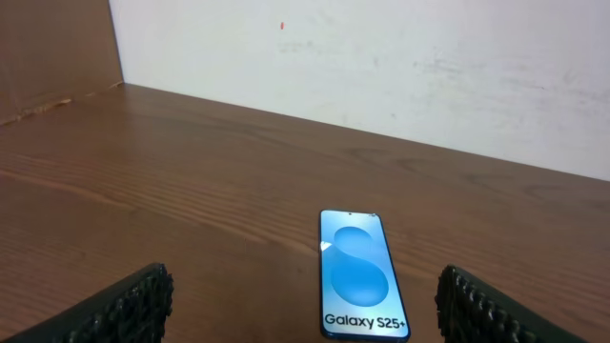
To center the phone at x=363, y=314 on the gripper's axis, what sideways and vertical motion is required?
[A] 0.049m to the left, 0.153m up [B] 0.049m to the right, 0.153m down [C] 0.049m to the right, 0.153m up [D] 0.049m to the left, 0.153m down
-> B
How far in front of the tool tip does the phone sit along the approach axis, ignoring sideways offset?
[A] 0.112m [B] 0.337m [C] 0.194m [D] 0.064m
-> A
